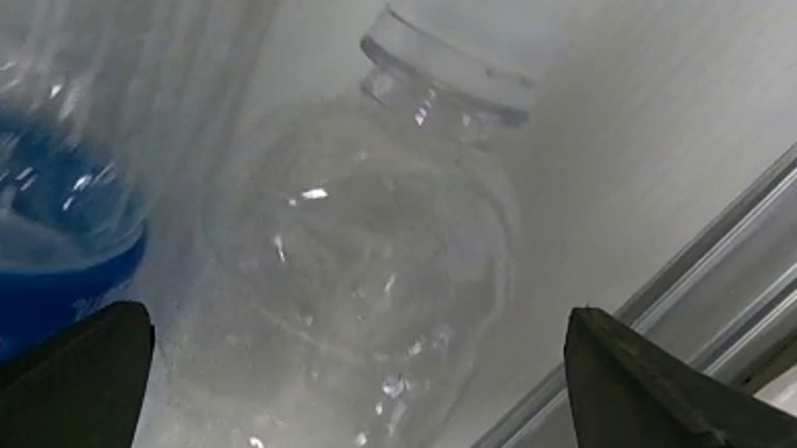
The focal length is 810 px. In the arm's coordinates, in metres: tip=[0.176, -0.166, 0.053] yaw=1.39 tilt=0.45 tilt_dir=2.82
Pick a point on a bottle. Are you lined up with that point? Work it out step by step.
Bottle: at (354, 277)
Where the gripper would land: (349, 221)
Offset right in the image ≈ 0.001 m
Offset up in the image ≈ -0.016 m
Image right, in the arm's axes = (cos(yaw), sin(yaw)) = (cos(1.39), sin(1.39)) = (0.180, 0.984)
Image up, in the arm's axes = (-sin(yaw), cos(yaw)) = (-0.984, 0.180)
Move = offset right * image right + offset up * image up = 0.001 * (0.180, 0.984) + (-0.016) * (-0.984, 0.180) = (0.016, -0.002) m
Goal = tip + move = (0.176, -0.166) + (0.016, -0.002) = (0.192, -0.168) m
Length of the move = sqrt(0.016^2 + (-0.002)^2) = 0.016 m
Lined up (within 0.02 m)? 0.016 < 0.02, so yes
